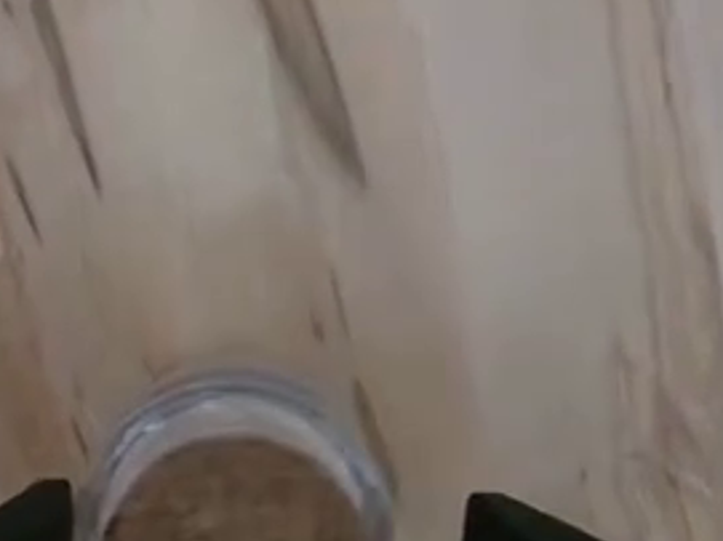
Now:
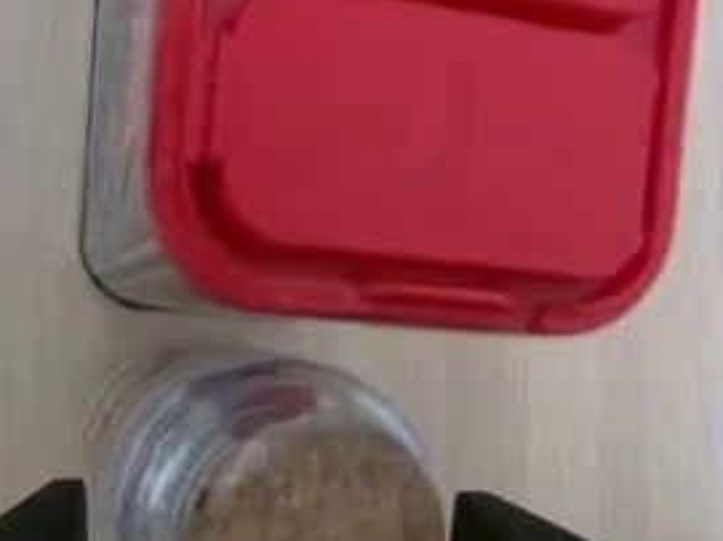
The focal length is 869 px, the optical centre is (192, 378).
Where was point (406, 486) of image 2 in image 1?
moved
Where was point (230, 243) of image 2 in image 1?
moved
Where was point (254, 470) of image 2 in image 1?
moved
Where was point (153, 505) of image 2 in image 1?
moved
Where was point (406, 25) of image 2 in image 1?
out of view
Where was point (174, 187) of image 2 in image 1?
moved
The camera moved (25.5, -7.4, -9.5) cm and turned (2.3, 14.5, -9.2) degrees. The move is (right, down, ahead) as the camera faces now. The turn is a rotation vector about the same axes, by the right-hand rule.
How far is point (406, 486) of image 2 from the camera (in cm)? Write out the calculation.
In image 1: it moved, so can't triangulate
Depth by eye ≈ 10.0 cm
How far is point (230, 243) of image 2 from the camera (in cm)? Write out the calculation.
In image 1: it moved, so can't triangulate
Depth by eye ≈ 7.0 cm
